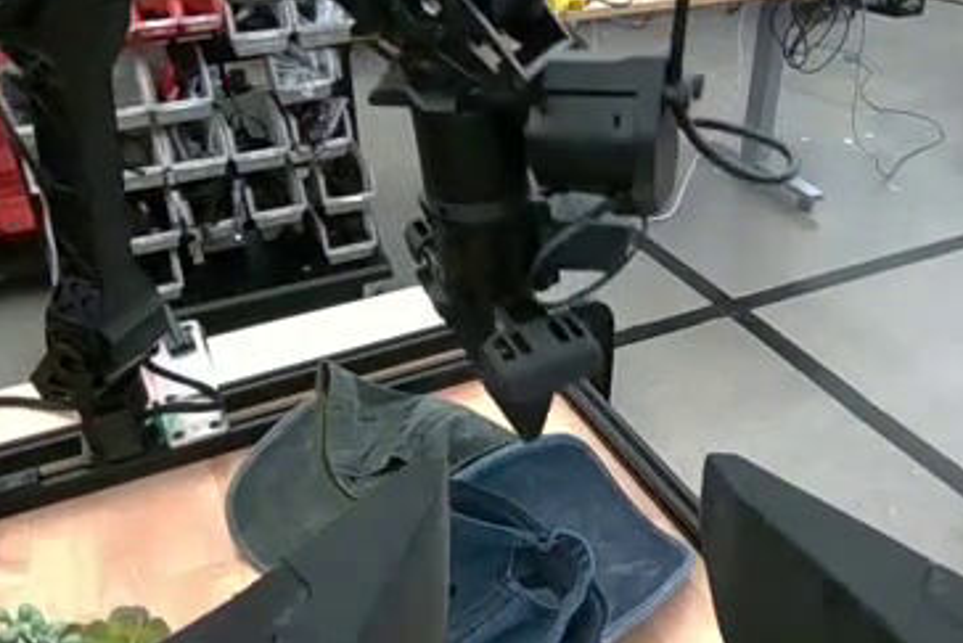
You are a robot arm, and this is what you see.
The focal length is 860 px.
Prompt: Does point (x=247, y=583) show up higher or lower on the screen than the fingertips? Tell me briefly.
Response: Point (x=247, y=583) is lower in the image.

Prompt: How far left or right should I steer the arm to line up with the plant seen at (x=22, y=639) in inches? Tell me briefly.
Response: 9.9 in to the left.

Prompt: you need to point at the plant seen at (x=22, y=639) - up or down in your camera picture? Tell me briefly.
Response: Shift down.

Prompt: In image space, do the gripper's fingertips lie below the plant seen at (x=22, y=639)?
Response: No.

